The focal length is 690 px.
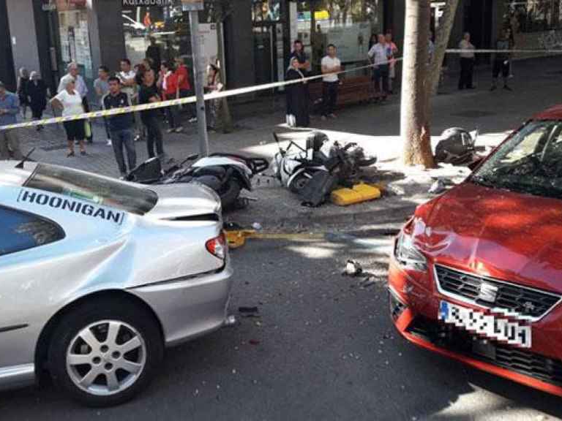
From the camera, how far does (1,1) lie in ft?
75.1

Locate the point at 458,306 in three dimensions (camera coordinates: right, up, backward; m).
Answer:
(0.98, -0.53, -3.84)

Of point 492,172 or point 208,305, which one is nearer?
point 208,305

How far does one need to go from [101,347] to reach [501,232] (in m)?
2.45

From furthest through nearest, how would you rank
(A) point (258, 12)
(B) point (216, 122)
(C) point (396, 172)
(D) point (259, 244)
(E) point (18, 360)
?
(A) point (258, 12) → (B) point (216, 122) → (C) point (396, 172) → (D) point (259, 244) → (E) point (18, 360)

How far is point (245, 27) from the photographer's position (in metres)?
18.5

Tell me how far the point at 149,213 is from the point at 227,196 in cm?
366

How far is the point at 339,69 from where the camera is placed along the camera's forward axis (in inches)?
626

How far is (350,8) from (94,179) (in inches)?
700

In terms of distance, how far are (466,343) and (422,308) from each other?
313 millimetres

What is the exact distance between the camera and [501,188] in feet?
16.0

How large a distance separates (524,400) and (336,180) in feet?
16.2

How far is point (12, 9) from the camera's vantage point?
22444mm

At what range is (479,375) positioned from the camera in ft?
14.3

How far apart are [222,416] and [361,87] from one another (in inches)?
557

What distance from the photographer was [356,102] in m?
17.5

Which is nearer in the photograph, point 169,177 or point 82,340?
point 82,340

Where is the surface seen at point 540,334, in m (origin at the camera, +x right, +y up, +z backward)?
(1.32, -0.63, -3.55)

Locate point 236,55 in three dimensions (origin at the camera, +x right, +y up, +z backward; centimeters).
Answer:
(-119, 414, -1831)

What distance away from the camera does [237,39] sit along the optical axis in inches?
722

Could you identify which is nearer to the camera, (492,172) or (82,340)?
(82,340)

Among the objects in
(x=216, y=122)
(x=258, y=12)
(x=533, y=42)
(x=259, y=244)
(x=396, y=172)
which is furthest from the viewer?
(x=533, y=42)

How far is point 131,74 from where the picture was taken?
14.7m
